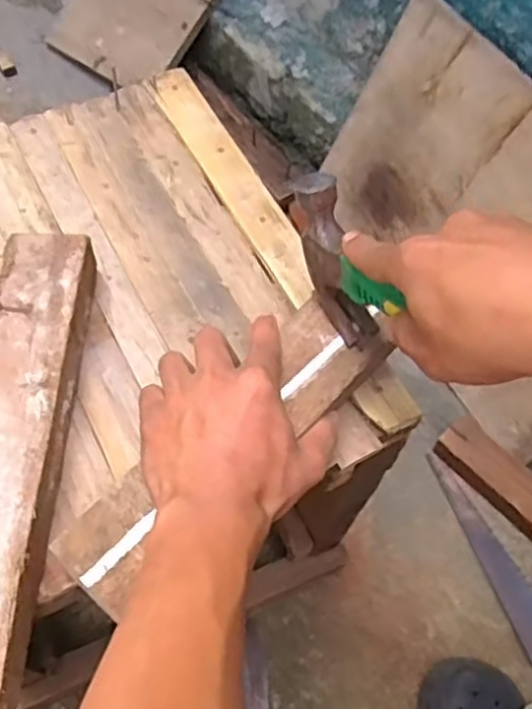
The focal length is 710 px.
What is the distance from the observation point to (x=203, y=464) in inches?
14.56

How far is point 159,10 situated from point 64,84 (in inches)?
7.40

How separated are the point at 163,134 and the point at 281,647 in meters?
0.557

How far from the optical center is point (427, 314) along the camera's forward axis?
315 mm

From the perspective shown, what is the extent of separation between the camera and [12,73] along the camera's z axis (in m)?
1.159

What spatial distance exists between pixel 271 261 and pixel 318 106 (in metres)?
0.573

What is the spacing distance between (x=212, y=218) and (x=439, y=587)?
0.530 metres

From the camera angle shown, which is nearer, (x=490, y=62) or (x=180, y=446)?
(x=180, y=446)

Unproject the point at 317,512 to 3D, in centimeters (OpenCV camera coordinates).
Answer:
(5.3, 16.3, 72.6)

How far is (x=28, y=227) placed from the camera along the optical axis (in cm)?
54.1

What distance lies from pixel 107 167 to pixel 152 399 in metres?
0.242

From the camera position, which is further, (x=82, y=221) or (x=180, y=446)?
(x=82, y=221)

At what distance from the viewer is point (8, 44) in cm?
119.7

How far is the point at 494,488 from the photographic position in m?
0.852

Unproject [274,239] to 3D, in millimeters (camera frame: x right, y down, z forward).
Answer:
(6, -87, 548)

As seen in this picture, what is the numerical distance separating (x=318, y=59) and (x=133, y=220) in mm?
636

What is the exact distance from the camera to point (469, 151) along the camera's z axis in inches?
34.17

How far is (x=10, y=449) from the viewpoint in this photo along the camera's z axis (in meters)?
0.413

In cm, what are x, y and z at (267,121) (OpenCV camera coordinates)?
(0.1, -36.2, 112.9)

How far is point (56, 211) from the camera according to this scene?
21.71 inches

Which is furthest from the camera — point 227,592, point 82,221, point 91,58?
point 91,58

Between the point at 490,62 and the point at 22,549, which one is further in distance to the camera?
the point at 490,62

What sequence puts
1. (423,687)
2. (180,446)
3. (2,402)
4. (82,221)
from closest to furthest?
(180,446) < (2,402) < (82,221) < (423,687)
